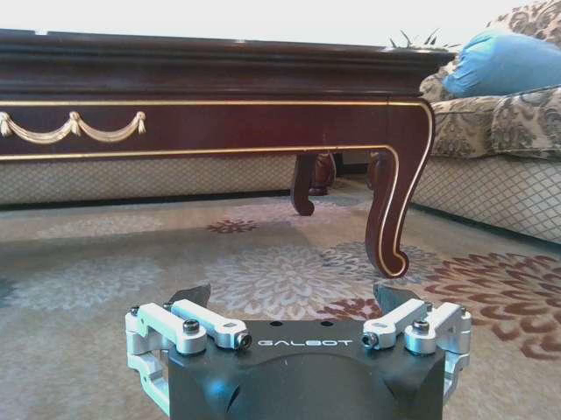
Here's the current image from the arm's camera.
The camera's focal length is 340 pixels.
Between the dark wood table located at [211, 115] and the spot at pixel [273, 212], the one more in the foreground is the dark wood table located at [211, 115].
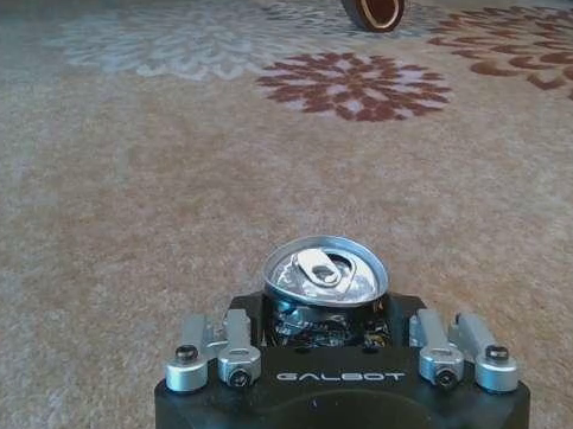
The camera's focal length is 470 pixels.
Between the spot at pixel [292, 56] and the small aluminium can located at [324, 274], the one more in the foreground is the small aluminium can located at [324, 274].
